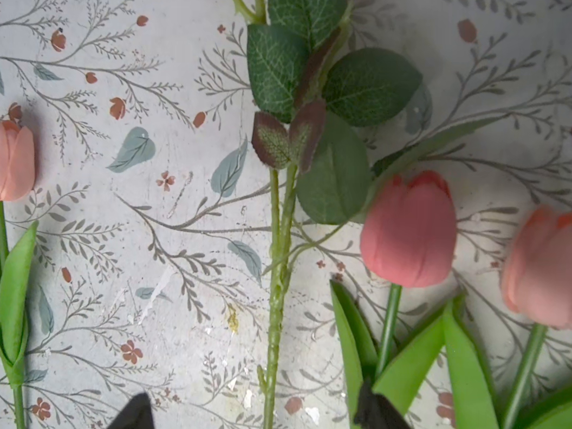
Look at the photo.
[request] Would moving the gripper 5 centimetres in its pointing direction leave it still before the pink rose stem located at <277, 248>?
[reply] yes
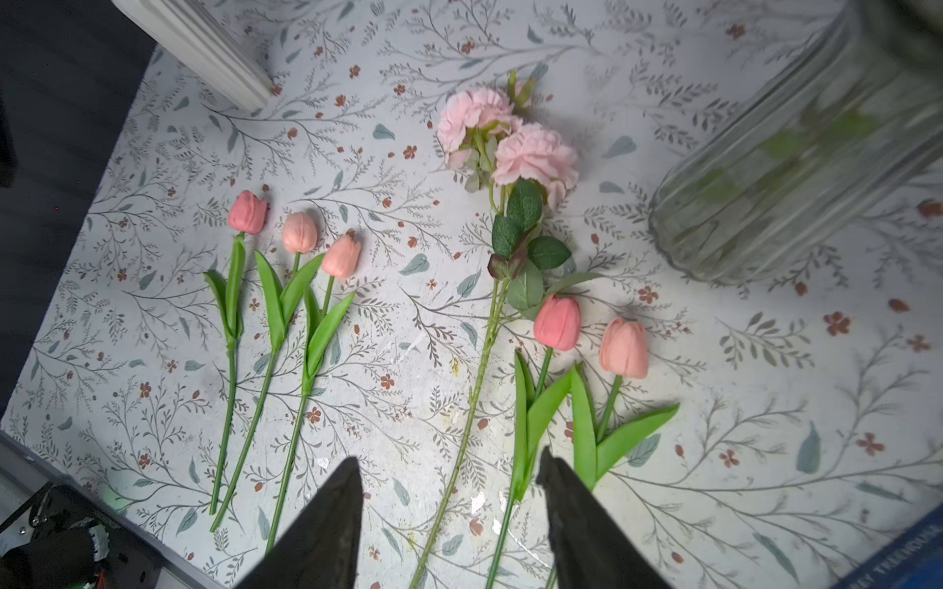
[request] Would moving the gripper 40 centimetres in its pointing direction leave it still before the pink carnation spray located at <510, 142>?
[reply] no
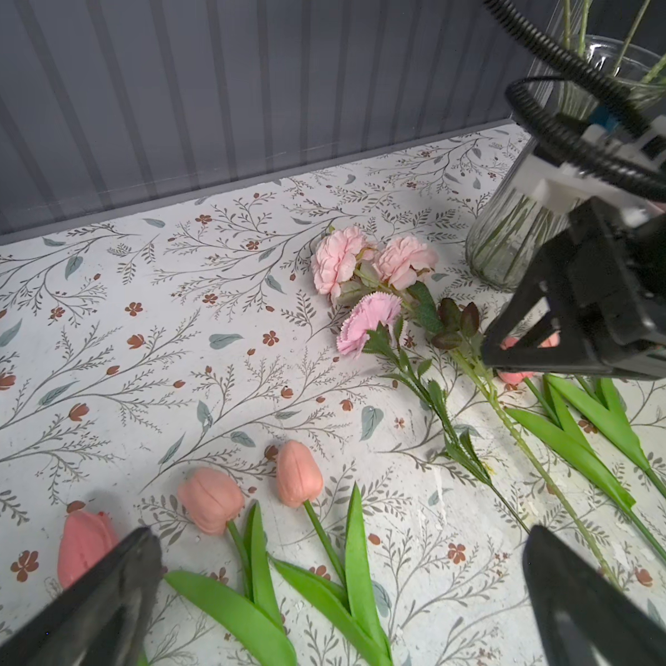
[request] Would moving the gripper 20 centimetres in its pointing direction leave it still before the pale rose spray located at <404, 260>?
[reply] yes
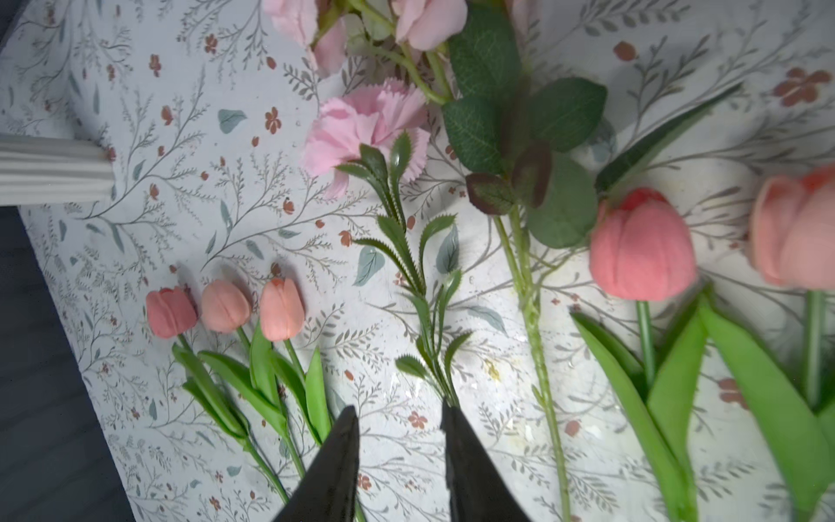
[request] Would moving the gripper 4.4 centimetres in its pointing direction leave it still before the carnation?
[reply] yes
